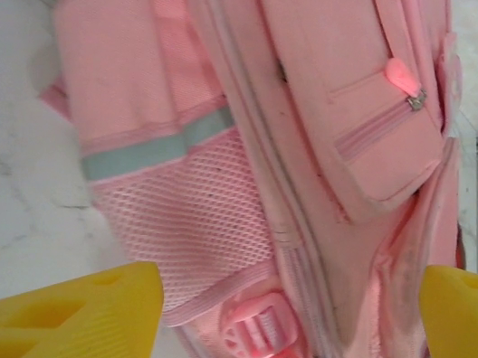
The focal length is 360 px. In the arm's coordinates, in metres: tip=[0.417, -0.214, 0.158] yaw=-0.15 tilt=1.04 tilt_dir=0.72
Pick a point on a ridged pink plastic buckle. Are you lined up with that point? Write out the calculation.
Ridged pink plastic buckle: pixel (260, 331)
Spot straight below the gripper: (95, 261)
Offset right in the picture: about 0.063 m
Offset up in the picture: about -0.034 m
Picture right, in the arm's axes = (cos(yaw), sin(yaw)) = (cos(-0.15), sin(-0.15)) = (0.989, -0.149)
Picture up, in the arm's axes = (-sin(yaw), cos(yaw)) = (0.149, 0.989)
Move = offset right * picture right + offset up * picture up = 0.063 * (0.989, -0.149) + (-0.034) * (0.149, 0.989) = (0.057, -0.043) m
New position = tip + move = (0.417, -0.214) + (0.057, -0.043) = (0.474, -0.257) m
Distance to move = sqrt(0.057^2 + (-0.043)^2) = 0.071 m
Lined up (within 0.02 m)? 0.071 >= 0.02, so no
